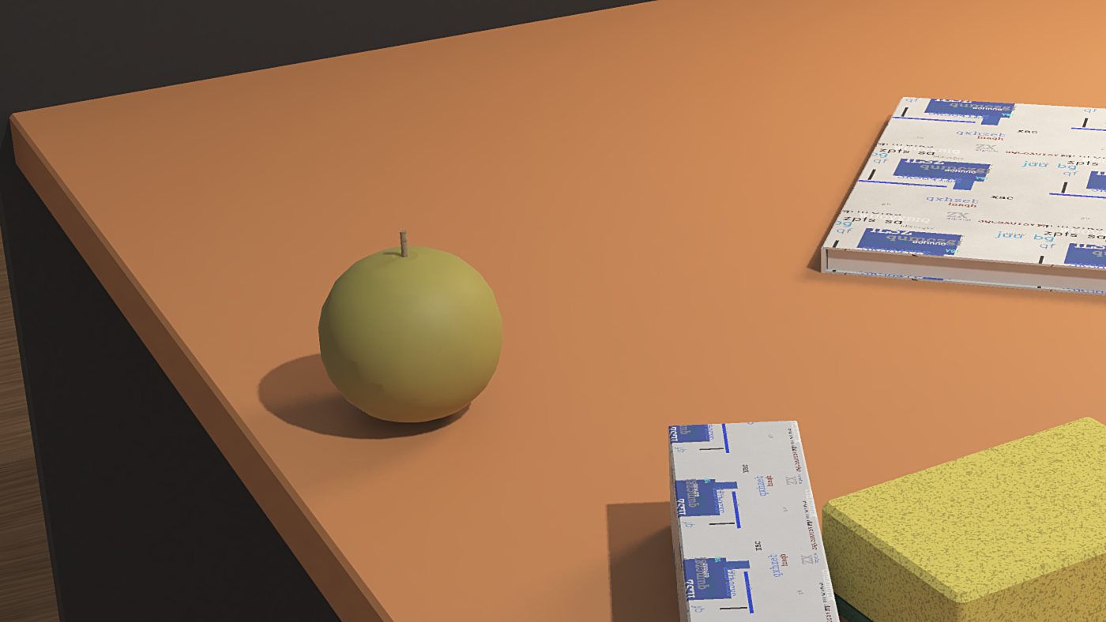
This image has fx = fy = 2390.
How much farther the point at (944, 38) is than the point at (341, 222) from the camera: 21 cm.
The range from the camera to the point at (855, 563) is 76 cm.
The distance between the lens and the point at (928, 84) is 125 cm.
The camera's distance to the point at (930, 7) is greater than its distance to the point at (1021, 143) by 24 cm.
The point at (615, 285) is at a depth of 103 cm.
The estimated distance from the point at (928, 84) to the point at (615, 285) is 30 cm.
